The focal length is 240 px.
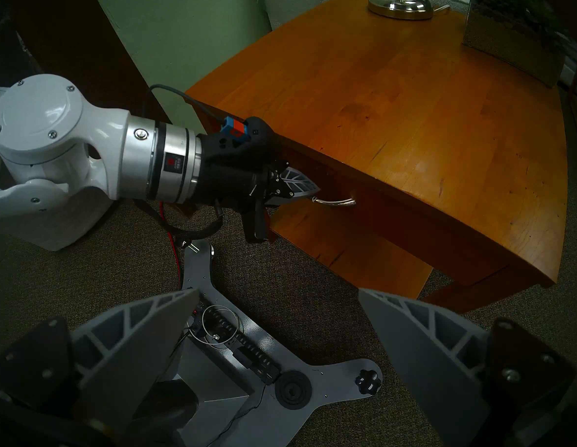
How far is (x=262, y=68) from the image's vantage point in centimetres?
38.2

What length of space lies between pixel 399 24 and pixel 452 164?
38.1 cm

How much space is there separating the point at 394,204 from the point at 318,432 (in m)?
0.715

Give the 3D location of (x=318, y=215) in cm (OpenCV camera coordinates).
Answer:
(10.2, -2.7, 80.6)

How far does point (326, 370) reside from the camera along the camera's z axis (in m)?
0.604

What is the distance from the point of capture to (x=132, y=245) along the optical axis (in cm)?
98.2

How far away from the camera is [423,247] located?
0.952 feet

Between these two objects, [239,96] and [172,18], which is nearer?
[239,96]

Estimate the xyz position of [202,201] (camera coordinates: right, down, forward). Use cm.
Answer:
(-8.6, -2.3, 23.5)

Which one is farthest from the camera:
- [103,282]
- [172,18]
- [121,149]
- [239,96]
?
[103,282]

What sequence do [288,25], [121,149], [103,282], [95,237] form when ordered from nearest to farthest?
[121,149]
[288,25]
[103,282]
[95,237]

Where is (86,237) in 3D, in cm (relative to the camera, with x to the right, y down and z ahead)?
(-100.6, 6.9, 104.2)

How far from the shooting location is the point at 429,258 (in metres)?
0.299

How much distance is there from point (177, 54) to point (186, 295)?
0.831m

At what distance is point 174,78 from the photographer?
68.0 cm

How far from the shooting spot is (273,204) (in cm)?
29.3

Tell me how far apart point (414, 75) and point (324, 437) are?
881mm

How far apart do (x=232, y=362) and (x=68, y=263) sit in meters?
1.022

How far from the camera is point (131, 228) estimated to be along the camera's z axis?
102.7 cm

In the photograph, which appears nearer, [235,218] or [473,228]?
[473,228]

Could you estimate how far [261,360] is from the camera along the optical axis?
601 mm

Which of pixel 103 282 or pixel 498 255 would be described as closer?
pixel 498 255

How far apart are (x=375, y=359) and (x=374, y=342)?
50 mm
